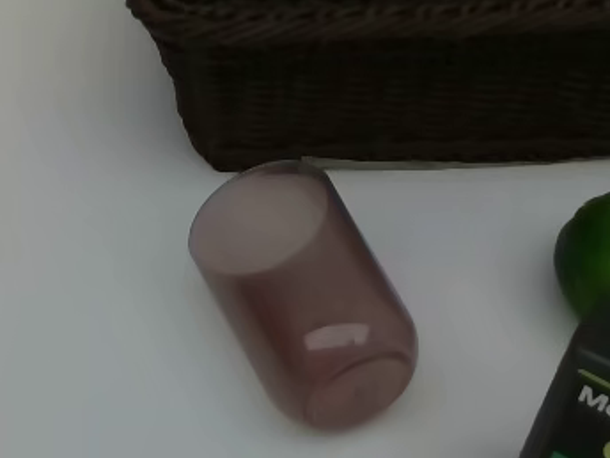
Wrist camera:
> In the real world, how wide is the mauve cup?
0.061 m
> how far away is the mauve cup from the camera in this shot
0.408 m
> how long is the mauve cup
0.113 m
